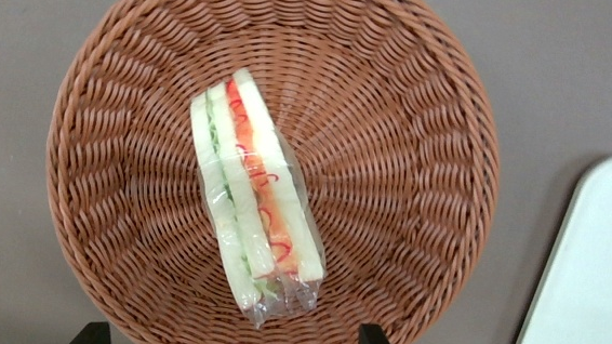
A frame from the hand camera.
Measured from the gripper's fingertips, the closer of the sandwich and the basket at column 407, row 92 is the sandwich.
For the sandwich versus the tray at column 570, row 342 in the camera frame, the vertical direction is up.
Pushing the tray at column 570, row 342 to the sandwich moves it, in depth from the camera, closer
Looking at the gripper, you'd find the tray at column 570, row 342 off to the right in this shot.
